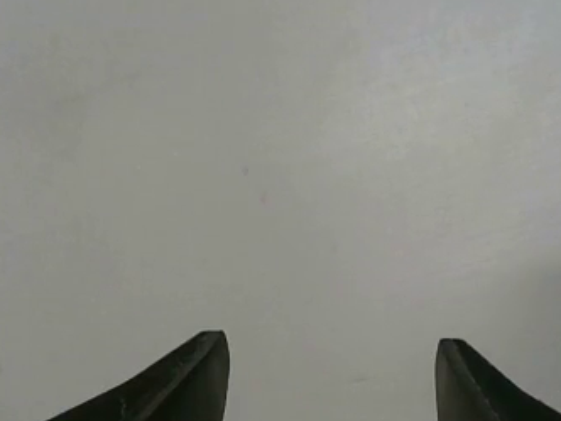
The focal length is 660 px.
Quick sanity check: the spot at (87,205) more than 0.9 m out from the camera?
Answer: no
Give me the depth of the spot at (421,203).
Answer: around 38.0 cm
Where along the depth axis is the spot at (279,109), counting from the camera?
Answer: around 42.6 cm
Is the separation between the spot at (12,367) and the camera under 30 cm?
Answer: no
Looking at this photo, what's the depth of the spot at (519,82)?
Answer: around 35.8 cm
